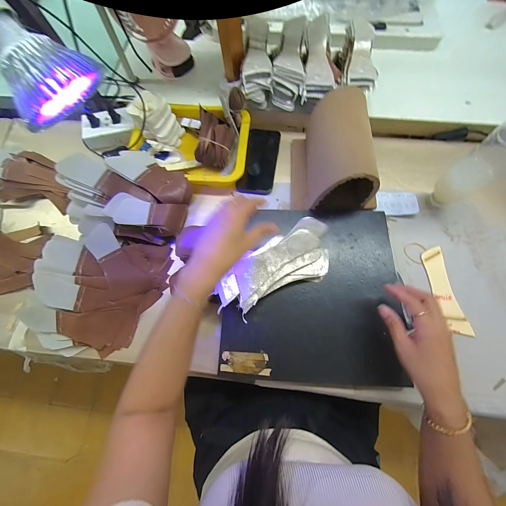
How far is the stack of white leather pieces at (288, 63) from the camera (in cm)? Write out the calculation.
Edges: (291, 18), (288, 111)
True size ≈ 20.0 cm
Apparent size = √((291 - 288)² + (111 - 18)²) = 93 px
Focal length ≈ 230 px
Depth = focal length × true size / apparent size = 230 × 20.0 / 93 = 49.5 cm
